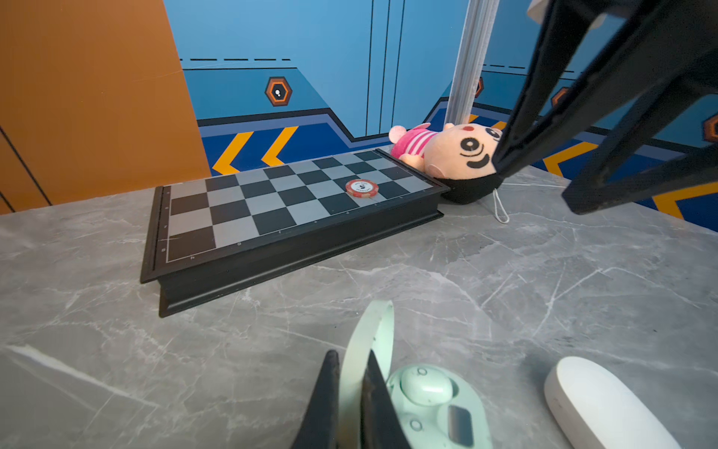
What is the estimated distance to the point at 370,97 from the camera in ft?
1.744

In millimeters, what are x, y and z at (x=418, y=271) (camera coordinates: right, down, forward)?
(68, 48, 251)

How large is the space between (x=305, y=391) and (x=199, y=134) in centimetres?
39.4

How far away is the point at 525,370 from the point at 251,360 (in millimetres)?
193

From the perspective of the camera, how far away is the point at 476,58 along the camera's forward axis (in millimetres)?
581

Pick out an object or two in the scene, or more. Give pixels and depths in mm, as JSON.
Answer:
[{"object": "open mint charging case", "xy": [439, 412], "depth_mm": 100}]

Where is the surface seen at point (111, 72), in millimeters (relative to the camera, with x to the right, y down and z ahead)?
(-306, -177, 322)

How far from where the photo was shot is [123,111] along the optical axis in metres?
0.345

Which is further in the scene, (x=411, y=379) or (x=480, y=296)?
(x=480, y=296)

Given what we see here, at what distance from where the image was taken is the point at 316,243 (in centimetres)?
25.1

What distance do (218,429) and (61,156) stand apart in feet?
1.338

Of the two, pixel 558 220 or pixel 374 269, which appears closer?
pixel 374 269

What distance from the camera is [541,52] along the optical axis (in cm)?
10.2

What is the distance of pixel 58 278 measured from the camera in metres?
0.231

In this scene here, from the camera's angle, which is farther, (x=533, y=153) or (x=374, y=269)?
(x=374, y=269)

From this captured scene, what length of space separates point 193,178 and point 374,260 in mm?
350

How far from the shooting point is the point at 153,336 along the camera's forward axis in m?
0.189

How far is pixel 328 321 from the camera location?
8.00 inches
